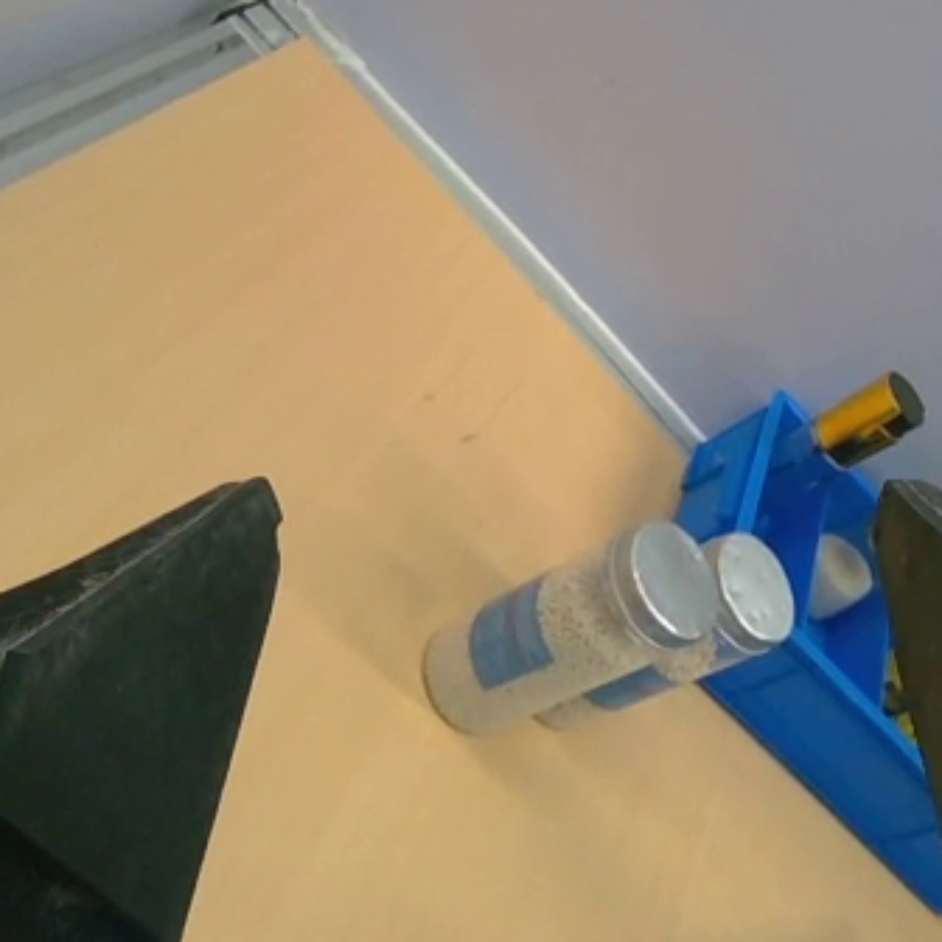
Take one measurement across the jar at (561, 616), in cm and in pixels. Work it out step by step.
Real size ≈ 5.6 cm
Opposite edges: (543, 575), (594, 688)
Apparent size = √((594 - 543)² + (688 - 575)²) = 124 px
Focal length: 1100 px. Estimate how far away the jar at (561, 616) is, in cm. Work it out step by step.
Depth = focal length × real size / apparent size = 1100 × 5.6 / 124 = 49.7 cm
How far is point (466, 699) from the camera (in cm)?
53.1
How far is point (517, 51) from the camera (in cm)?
73.4
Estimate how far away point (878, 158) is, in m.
0.701
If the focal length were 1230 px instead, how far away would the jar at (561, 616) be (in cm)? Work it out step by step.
Depth = focal length × real size / apparent size = 1230 × 5.6 / 124 = 55.5 cm
